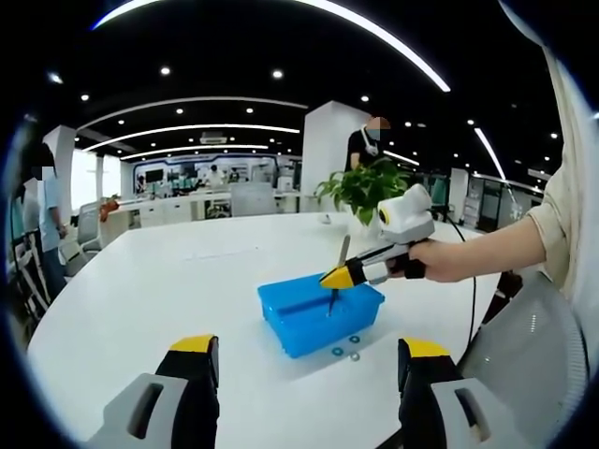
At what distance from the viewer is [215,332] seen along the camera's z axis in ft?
0.834

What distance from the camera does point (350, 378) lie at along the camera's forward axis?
19.6cm

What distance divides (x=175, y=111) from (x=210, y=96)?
1004 millimetres

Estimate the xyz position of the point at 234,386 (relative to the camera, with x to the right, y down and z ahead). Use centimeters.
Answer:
(-8.8, 16.6, 17.1)

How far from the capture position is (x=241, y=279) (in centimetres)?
42.2

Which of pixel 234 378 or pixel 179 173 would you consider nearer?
pixel 234 378

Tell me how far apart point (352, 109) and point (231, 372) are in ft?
12.744

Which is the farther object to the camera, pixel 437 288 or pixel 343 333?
pixel 437 288

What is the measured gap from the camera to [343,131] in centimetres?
299.0

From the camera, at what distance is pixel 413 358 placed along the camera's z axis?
0.075 meters

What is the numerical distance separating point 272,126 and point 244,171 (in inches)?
56.36

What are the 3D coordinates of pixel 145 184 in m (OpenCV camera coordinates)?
(-4.471, -1.590, 3.782)

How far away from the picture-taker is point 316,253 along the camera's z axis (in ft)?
1.987

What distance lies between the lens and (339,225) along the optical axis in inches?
39.11

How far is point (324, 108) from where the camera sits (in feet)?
9.861

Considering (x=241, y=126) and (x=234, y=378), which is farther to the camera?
(x=241, y=126)

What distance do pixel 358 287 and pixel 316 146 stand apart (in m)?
3.483

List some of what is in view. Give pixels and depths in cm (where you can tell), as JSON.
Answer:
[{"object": "blue container", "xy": [309, 323]}, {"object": "tweezers", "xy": [343, 252], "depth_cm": 28.9}, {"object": "white table", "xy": [140, 299]}]
